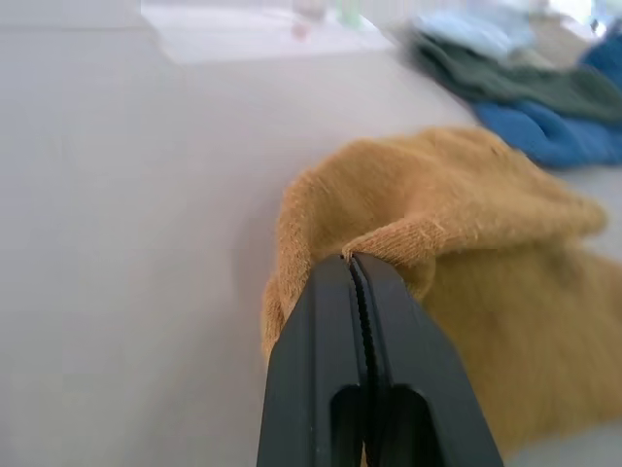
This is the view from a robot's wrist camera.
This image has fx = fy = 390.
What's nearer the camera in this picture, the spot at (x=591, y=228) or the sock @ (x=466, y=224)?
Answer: sock @ (x=466, y=224)
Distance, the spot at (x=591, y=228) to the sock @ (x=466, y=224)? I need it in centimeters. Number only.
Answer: 8.3
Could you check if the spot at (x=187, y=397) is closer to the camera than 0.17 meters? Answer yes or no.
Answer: Yes
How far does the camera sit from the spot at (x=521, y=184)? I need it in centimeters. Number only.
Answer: 16.7
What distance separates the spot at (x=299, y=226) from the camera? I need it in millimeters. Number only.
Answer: 114
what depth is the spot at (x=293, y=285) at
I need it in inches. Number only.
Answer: 4.1
